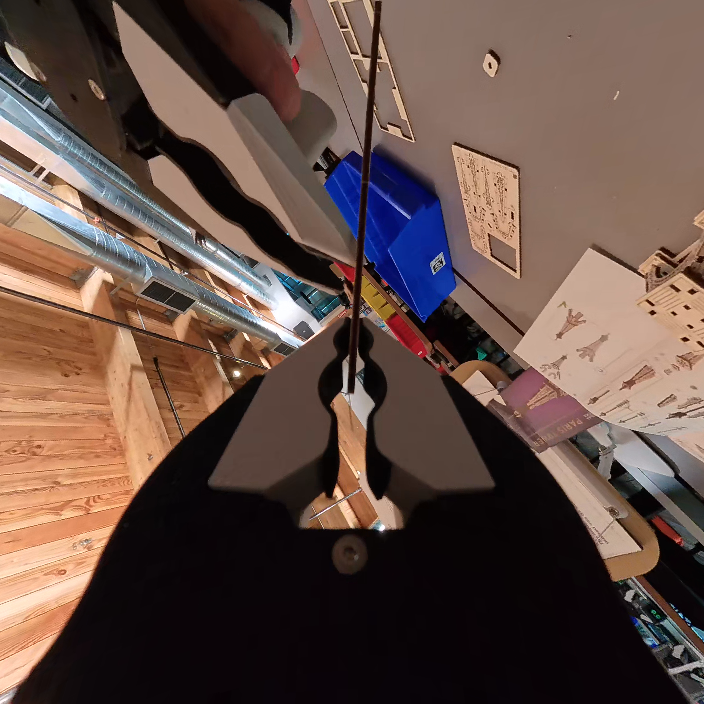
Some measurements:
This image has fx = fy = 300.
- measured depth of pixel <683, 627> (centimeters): 118.3
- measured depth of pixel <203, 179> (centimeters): 12.7
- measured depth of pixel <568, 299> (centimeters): 28.9
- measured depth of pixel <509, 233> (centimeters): 33.7
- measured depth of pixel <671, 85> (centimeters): 14.3
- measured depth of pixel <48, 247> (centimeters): 324.8
